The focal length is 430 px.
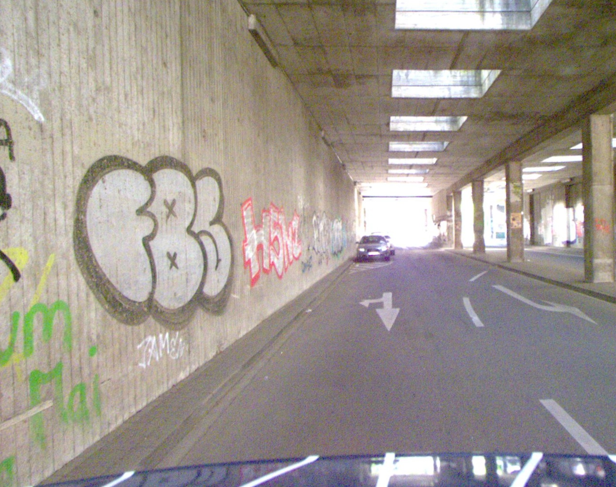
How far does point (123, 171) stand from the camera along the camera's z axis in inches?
153

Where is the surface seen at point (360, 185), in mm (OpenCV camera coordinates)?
(4212, -4356, 32609)

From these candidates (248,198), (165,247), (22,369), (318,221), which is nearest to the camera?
(22,369)

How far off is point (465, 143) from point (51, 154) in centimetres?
1479

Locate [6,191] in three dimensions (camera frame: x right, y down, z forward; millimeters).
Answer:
(-1646, -297, 2836)

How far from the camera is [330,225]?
16505 millimetres

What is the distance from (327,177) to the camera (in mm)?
15935

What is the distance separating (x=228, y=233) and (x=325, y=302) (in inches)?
203

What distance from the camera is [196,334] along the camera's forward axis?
202 inches

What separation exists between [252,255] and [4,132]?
453cm

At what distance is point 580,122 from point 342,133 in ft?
24.2

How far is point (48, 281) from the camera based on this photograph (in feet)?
10.3

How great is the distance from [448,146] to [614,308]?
406 inches

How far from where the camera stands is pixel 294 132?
1058cm

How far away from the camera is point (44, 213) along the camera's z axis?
3.08 m

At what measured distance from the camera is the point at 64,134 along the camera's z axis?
3.26 metres

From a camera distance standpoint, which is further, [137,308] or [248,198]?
[248,198]

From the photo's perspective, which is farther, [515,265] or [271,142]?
[515,265]

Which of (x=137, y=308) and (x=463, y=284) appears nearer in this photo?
(x=137, y=308)

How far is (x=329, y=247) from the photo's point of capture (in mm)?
16220

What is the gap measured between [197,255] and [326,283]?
348 inches

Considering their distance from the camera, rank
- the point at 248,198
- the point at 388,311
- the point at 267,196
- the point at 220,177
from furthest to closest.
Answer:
1. the point at 388,311
2. the point at 267,196
3. the point at 248,198
4. the point at 220,177

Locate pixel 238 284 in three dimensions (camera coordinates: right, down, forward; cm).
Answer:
(-90, 58, 650)
